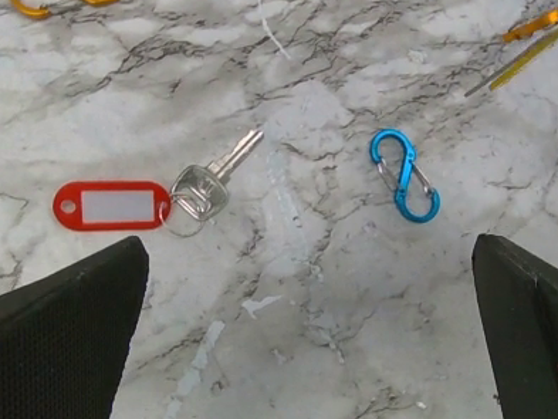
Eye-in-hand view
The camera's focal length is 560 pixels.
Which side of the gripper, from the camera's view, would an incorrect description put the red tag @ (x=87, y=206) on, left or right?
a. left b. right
b

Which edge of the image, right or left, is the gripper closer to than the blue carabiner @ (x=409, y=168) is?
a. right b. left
b

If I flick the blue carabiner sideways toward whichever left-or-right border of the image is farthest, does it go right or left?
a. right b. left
b

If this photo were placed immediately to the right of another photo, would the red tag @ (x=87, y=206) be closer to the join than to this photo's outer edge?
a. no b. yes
b

